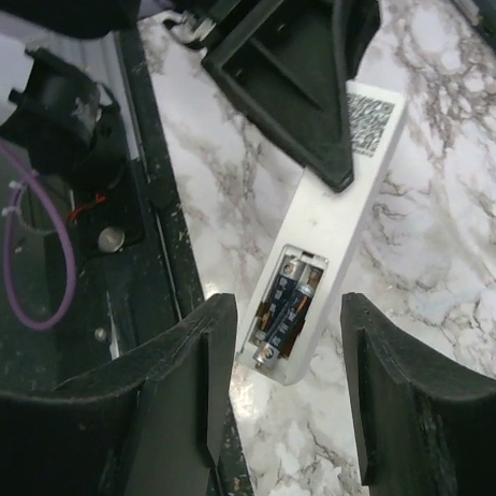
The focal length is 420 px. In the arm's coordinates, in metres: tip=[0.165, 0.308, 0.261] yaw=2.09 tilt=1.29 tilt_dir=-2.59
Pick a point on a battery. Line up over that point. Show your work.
Battery: pixel (285, 283)
Spot straight below the gripper: (302, 333)
Error right in the image ≈ -0.009 m
Error up in the image ≈ 0.023 m
Image right, in the arm's axes = (cos(yaw), sin(yaw)) = (cos(2.09), sin(2.09)) = (-0.496, 0.868)
Image up, in the arm's axes = (-sin(yaw), cos(yaw)) = (-0.868, -0.496)
Move = error right × image right + error up × image up = -0.009 × (-0.496, 0.868) + 0.023 × (-0.868, -0.496) = (-0.015, -0.019) m
Target = tip + move = (0.165, 0.308) + (-0.015, -0.019) = (0.150, 0.289) m
Length of the move = √((-0.015)² + (-0.019)²) = 0.024 m
Lined up before the move (within 0.02 m)? 0.024 ≥ 0.02, so no
